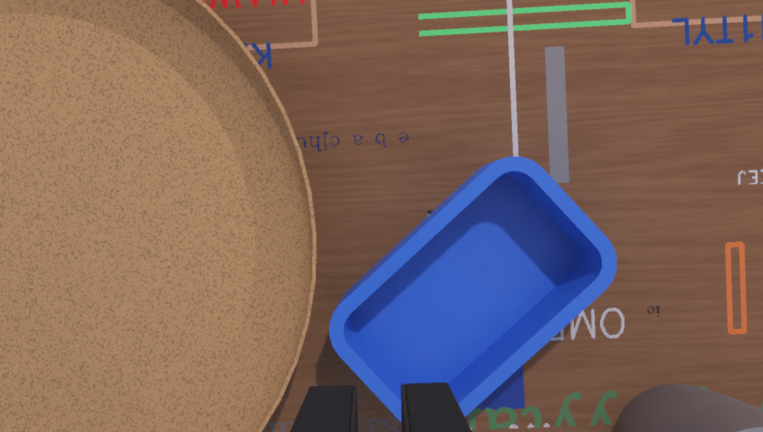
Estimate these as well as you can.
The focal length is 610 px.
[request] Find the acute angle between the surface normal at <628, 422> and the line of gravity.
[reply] 81°
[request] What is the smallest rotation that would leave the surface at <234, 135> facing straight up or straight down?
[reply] 24°
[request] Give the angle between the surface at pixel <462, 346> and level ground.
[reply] 0°
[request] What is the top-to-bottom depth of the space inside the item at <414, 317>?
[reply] 2.6 cm
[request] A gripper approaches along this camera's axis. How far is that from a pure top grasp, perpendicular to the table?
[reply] 3°
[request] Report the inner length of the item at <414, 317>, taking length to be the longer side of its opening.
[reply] 8.6 cm
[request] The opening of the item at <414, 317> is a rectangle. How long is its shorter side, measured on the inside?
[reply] 4.8 cm
